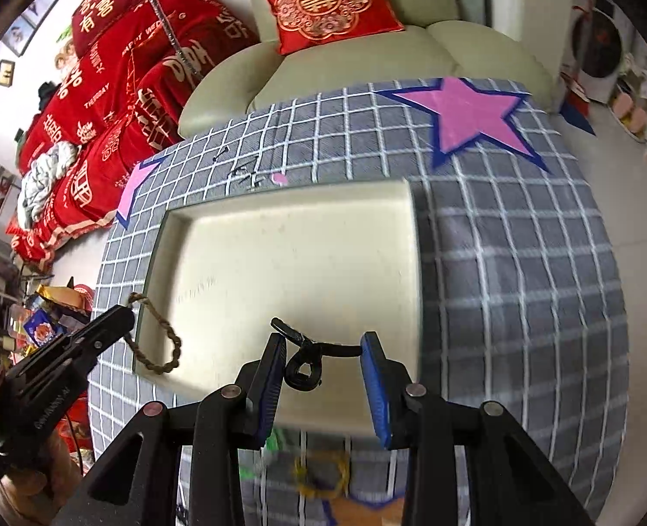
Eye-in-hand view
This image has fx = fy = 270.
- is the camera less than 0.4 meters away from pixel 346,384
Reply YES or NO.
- YES
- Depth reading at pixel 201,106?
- 0.577 meters
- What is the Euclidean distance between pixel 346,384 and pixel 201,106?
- 0.735 meters
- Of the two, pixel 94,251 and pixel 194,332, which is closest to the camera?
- pixel 194,332
